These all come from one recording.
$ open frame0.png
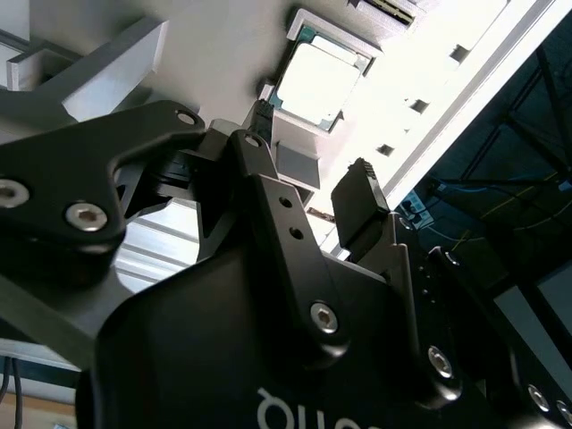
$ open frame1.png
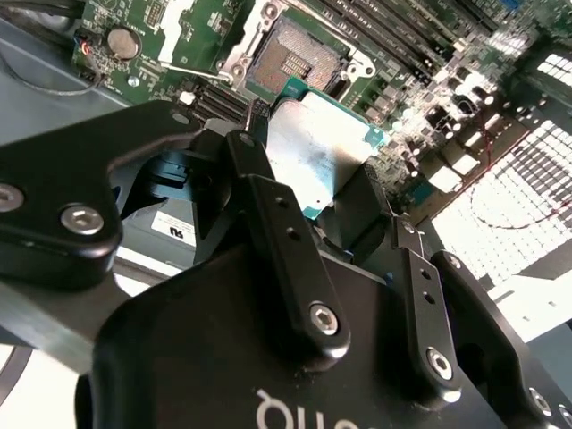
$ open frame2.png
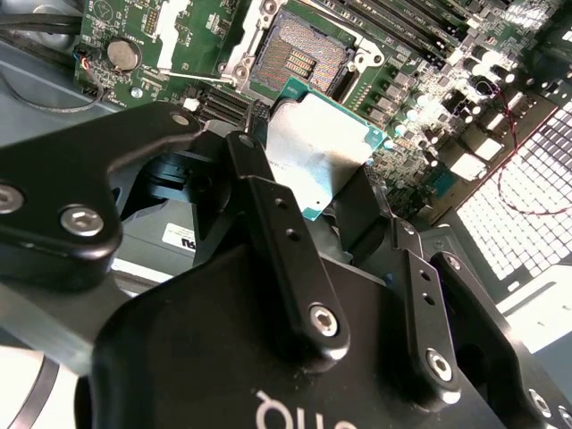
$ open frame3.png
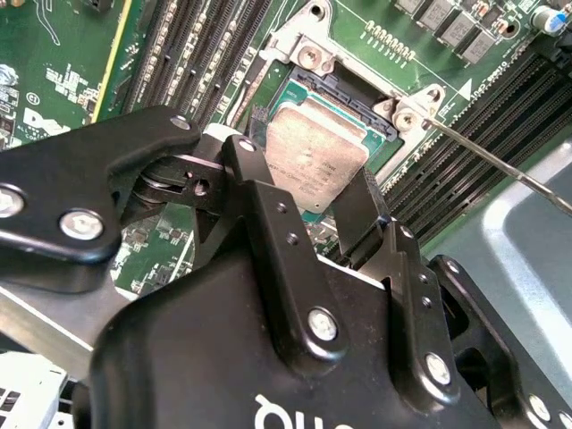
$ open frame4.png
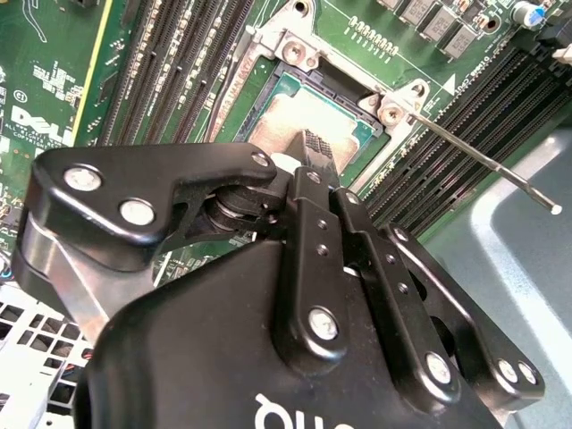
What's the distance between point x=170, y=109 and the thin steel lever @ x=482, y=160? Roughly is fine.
120 millimetres
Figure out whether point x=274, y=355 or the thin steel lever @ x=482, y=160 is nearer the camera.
Point x=274, y=355
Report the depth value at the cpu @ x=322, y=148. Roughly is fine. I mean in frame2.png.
153 millimetres
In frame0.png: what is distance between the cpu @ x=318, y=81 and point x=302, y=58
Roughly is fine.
17 millimetres
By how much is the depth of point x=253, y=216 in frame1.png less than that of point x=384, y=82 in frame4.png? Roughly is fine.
55 millimetres
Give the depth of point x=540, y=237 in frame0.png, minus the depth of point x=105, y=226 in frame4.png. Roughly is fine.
1371 millimetres
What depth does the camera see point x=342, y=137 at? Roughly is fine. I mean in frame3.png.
146 millimetres
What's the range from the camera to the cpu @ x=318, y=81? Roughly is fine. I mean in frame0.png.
218 millimetres
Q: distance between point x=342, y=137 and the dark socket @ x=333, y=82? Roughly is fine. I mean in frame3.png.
22 millimetres
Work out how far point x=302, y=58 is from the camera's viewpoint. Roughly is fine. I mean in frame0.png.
210 millimetres
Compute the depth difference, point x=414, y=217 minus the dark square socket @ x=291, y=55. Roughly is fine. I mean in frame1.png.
68 millimetres
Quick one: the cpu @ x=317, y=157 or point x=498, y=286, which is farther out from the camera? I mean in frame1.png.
Point x=498, y=286
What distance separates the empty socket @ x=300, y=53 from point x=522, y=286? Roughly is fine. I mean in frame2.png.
207 millimetres
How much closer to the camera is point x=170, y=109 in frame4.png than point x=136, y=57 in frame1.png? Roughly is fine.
112 millimetres
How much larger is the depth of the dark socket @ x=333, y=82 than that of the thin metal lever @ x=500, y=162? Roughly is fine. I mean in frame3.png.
30 millimetres
